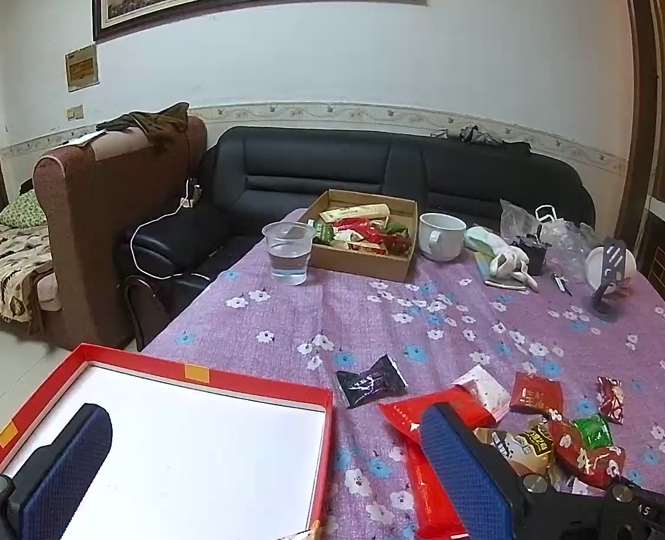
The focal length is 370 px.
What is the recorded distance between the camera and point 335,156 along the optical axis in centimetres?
154.1

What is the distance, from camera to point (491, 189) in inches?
57.40

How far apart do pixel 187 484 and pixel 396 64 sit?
5.873 feet

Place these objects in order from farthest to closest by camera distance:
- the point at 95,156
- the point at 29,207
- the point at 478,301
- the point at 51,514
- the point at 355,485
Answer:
the point at 29,207 > the point at 95,156 > the point at 478,301 > the point at 355,485 > the point at 51,514

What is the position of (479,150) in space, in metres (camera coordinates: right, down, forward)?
(0.671, -0.533, 1.488)

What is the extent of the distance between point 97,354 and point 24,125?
9.592 feet

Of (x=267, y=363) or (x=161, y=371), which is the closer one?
(x=161, y=371)

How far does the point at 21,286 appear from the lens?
1153 mm

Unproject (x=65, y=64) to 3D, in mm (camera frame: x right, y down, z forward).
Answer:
(-1687, -1459, 1688)

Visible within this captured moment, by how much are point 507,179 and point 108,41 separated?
7.561ft

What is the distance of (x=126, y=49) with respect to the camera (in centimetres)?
163.0

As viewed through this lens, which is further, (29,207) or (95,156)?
(29,207)

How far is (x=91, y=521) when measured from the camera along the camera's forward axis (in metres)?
0.170

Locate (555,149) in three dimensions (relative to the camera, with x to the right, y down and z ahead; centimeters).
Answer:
(114.9, -61.5, 153.0)

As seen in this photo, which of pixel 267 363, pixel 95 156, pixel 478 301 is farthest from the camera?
pixel 95 156

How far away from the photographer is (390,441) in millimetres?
291

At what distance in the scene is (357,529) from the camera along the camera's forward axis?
208 mm

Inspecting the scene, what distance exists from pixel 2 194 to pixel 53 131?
862mm

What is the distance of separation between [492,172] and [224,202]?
1.200 metres

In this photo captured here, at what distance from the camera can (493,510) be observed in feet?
0.209

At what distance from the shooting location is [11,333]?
1.371m

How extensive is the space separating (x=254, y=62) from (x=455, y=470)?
1.937 meters

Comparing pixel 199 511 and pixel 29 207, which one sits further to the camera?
pixel 29 207
